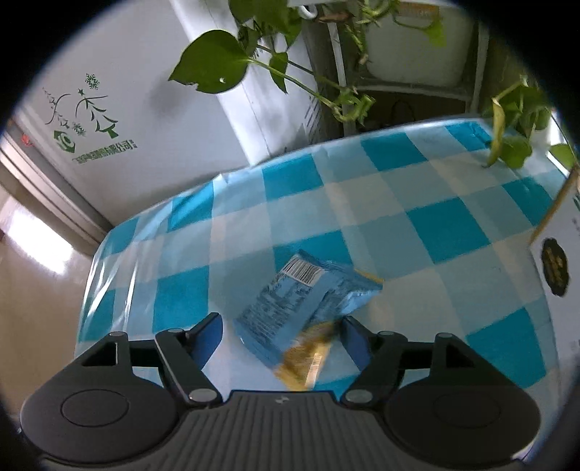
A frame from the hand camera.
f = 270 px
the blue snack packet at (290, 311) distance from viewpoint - 13 centimeters
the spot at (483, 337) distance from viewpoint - 13 centimeters
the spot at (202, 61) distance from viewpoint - 14 centimeters
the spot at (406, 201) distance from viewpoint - 21 centimeters
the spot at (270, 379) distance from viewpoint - 15 centimeters
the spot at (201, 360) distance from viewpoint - 10 centimeters
